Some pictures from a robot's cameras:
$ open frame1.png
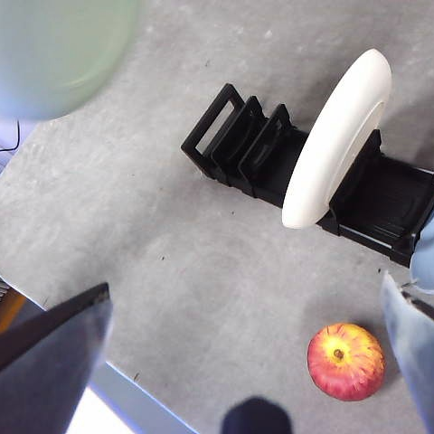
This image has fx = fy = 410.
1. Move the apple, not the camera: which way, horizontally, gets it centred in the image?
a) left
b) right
a
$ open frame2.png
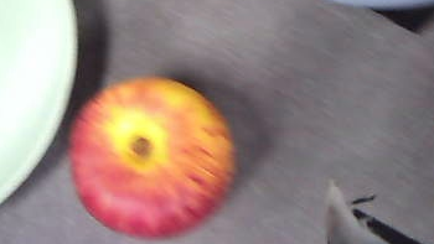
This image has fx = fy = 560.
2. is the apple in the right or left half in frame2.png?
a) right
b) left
b
